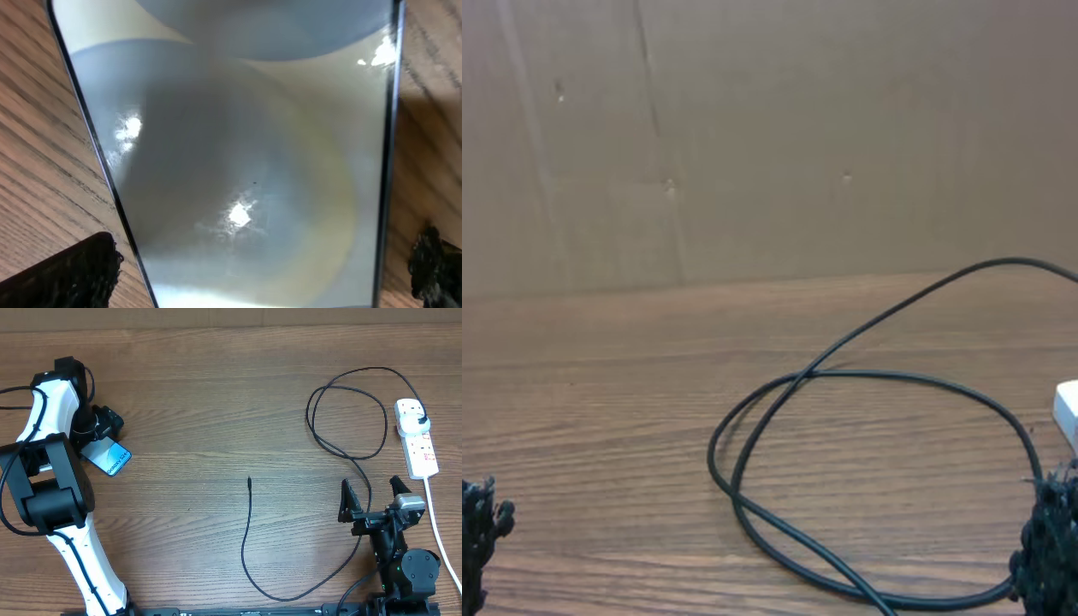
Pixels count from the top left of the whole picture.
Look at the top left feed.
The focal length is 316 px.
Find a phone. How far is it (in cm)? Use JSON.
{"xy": [241, 131], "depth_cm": 7.7}
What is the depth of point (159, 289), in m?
0.10
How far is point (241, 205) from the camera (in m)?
0.09
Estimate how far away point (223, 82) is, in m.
0.07
